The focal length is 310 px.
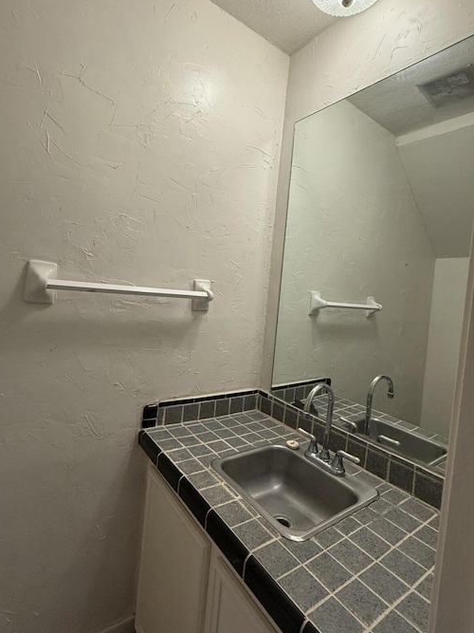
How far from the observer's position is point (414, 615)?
55 centimetres

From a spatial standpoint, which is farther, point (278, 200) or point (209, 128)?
point (278, 200)

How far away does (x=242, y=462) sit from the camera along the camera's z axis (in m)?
1.04

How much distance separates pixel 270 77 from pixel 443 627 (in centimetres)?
157

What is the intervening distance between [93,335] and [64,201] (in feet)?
1.33

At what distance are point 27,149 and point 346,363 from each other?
123 cm

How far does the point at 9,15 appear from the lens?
0.76 meters

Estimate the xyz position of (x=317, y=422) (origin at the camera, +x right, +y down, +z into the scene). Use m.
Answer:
(0.30, 0.38, 1.15)

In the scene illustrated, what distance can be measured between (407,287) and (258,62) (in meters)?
1.05

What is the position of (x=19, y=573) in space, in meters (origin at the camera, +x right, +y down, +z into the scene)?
(-0.63, 0.75, 0.95)

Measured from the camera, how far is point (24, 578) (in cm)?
96

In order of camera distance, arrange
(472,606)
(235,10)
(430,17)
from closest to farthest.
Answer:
(472,606), (430,17), (235,10)

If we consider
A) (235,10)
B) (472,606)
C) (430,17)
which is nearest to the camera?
(472,606)

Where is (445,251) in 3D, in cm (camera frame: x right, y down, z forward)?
(64, -20, 93)

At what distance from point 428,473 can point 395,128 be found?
1102mm

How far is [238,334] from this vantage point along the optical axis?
1292mm

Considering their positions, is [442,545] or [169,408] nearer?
[442,545]

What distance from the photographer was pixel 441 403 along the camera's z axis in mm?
935

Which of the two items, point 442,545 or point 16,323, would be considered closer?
point 442,545

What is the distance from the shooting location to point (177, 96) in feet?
3.34

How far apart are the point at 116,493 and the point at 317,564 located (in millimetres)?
729

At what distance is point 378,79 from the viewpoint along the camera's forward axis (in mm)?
971

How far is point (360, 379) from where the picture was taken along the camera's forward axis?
3.71 feet
